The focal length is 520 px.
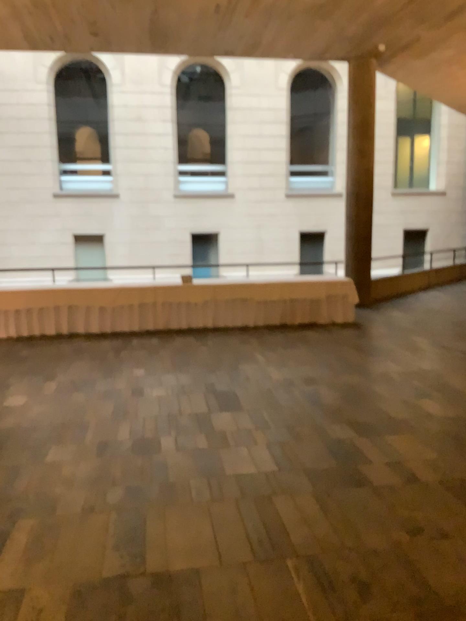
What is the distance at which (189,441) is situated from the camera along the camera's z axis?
3.88m

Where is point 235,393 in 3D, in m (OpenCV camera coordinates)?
(0.03, 0.85, 4.97)

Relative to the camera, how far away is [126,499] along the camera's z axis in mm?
3045

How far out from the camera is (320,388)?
499 centimetres

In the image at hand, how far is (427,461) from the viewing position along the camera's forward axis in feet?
11.3

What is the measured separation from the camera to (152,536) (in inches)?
106

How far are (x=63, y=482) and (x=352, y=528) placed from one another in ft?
5.81

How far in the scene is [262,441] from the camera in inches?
151

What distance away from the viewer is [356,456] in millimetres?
3545

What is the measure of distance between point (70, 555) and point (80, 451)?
4.06 feet

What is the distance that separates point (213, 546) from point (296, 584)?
47 cm

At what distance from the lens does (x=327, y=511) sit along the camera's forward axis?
2869mm

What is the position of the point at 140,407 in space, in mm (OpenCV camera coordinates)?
(-809, 922, 4637)

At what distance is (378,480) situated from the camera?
3.20 meters

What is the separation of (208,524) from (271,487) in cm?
52

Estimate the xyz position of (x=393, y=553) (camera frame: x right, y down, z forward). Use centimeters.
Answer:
(77, 120, 251)
